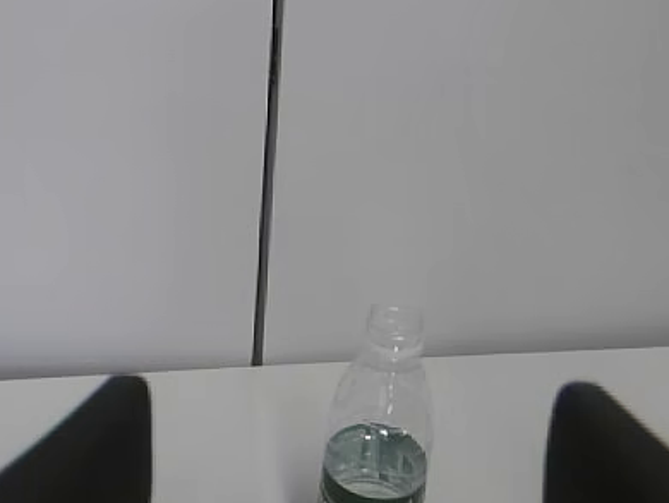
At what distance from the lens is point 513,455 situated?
2.021 feet

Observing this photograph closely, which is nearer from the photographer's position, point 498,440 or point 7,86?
point 7,86

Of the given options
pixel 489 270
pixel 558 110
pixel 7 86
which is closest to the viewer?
pixel 7 86

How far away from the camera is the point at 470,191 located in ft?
2.23

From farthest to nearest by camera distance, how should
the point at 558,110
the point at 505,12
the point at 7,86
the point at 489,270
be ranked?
the point at 489,270 > the point at 558,110 > the point at 505,12 > the point at 7,86

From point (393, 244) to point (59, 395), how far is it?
278mm

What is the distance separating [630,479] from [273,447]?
1.726 ft

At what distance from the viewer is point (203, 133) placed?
60.6 cm

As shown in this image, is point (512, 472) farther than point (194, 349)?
No

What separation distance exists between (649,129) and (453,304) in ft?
0.71

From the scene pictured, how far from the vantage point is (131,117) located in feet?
1.94

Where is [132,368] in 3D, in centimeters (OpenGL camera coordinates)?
(-16.0, -9.2, -68.3)

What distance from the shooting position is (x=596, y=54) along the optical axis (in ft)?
2.13

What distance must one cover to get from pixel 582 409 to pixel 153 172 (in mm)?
536

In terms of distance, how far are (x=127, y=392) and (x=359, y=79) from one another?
1.719ft

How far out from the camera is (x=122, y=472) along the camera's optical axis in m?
0.10

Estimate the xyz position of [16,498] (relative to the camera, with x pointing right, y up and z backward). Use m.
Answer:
(-0.031, -0.024, -0.086)

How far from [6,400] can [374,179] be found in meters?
0.32

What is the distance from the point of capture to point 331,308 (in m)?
0.70

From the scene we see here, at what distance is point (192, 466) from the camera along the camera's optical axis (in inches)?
22.76

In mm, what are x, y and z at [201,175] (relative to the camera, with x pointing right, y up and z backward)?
(-98, 56, -621)

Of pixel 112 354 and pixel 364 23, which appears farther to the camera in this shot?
pixel 112 354

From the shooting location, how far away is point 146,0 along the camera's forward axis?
55.8 centimetres
